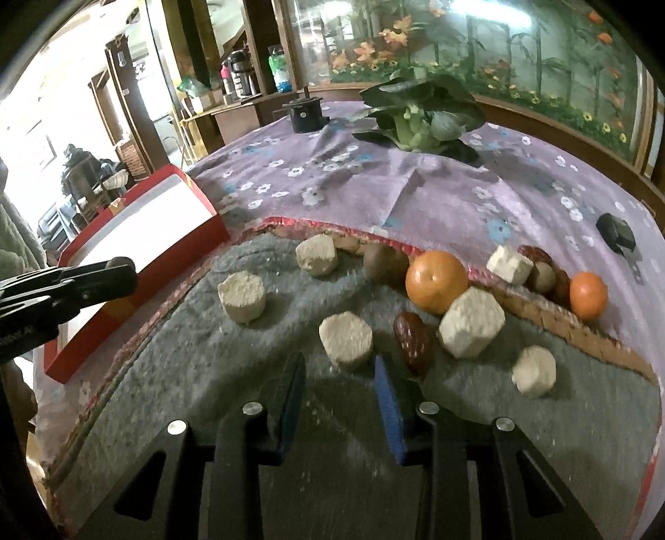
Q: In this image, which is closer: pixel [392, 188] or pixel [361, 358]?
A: pixel [361, 358]
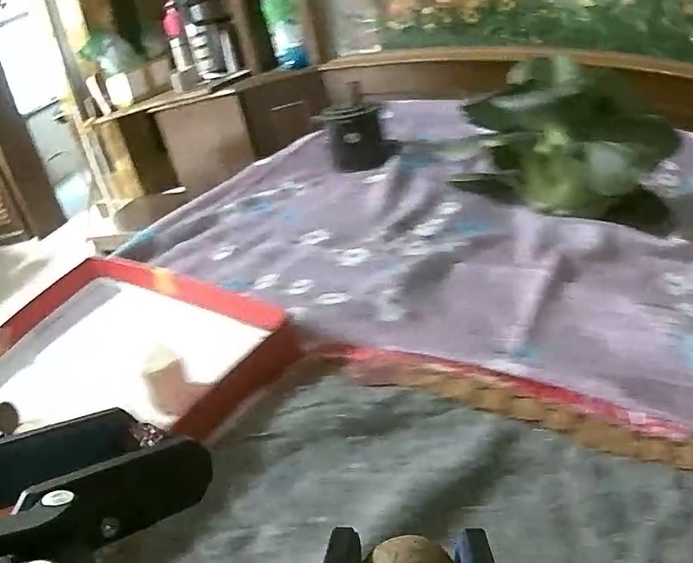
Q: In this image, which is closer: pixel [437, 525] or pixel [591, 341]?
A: pixel [437, 525]
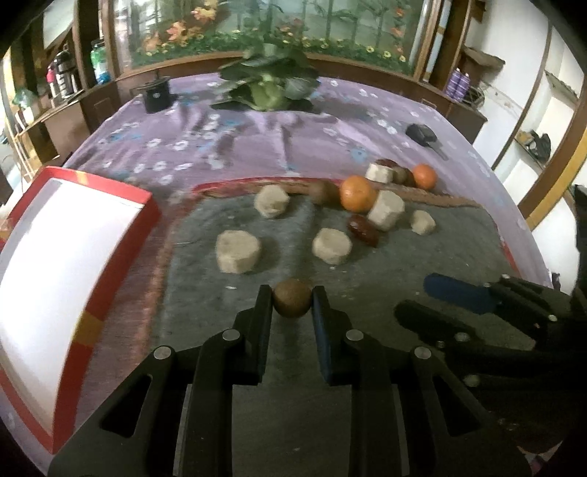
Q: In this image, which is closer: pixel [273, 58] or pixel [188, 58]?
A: pixel [273, 58]
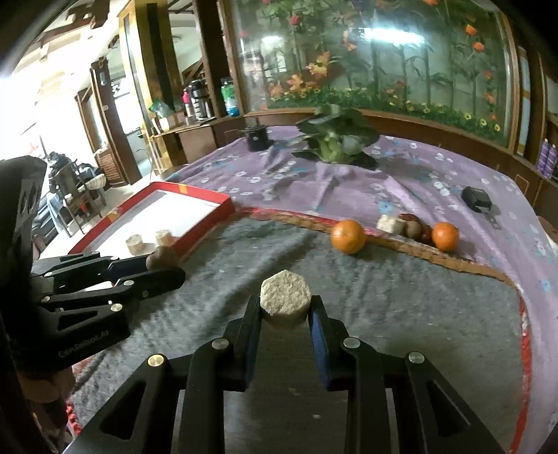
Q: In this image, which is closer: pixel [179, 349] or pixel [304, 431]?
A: pixel [304, 431]
